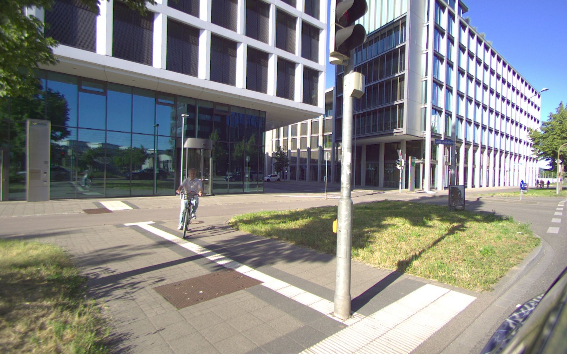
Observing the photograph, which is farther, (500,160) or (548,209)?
(500,160)

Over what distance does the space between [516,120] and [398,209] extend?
7060cm

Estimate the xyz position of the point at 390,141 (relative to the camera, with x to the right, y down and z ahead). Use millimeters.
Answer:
(17709, -4954, 46933)

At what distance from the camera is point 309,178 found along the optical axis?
63.9 m

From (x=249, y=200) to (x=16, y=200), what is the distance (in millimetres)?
11068

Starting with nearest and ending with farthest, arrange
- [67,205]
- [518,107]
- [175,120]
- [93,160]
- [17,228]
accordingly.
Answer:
[17,228] < [67,205] < [93,160] < [175,120] < [518,107]

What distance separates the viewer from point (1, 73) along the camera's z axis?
15.8 ft

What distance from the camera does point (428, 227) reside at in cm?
814

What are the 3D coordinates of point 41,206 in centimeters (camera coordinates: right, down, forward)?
(-995, 130, 1222)

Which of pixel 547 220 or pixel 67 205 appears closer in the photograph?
pixel 547 220

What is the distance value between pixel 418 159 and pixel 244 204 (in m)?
33.7

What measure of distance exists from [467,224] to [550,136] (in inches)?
1678

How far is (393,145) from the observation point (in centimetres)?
4512

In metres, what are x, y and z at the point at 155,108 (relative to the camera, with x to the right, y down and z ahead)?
(-7.64, -3.88, 18.00)

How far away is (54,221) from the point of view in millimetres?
9549

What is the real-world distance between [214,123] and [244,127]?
8.01ft

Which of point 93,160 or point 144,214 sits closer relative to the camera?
point 144,214

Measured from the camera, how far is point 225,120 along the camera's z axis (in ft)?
69.3

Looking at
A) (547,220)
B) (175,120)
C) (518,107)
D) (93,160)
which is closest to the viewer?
(547,220)

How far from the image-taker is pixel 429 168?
3747 cm

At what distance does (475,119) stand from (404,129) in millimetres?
19890

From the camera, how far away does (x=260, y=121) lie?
2307cm

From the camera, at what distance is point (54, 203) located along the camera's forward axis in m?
13.0
